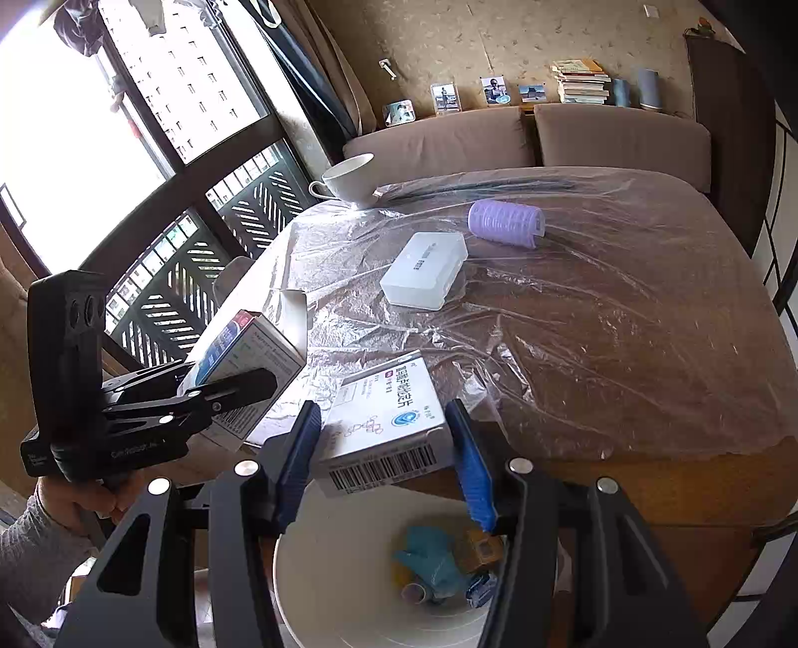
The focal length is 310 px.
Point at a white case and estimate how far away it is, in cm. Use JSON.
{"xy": [424, 269], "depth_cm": 25.6}
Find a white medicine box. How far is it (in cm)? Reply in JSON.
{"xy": [384, 424], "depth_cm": 10.4}
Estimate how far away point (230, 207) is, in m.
1.253
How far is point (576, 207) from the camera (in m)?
0.276
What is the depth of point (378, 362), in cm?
23.9
